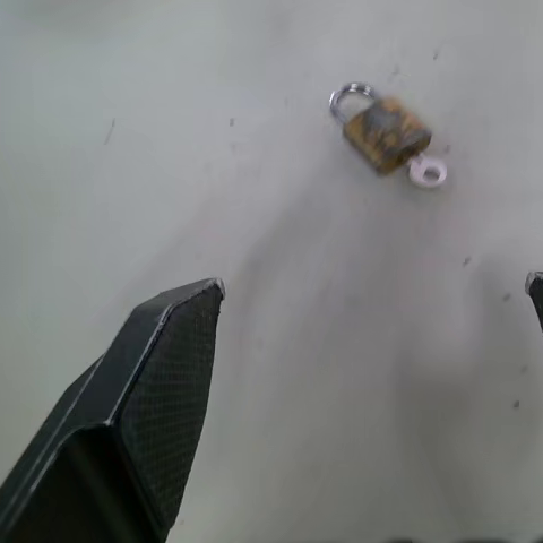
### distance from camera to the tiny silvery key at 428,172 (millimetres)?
Roughly 148 millimetres

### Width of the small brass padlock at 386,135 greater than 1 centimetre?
Yes

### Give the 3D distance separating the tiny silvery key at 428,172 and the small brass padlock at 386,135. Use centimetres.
Roughly 1.9 centimetres

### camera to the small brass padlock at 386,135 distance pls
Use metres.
Roughly 0.151 metres

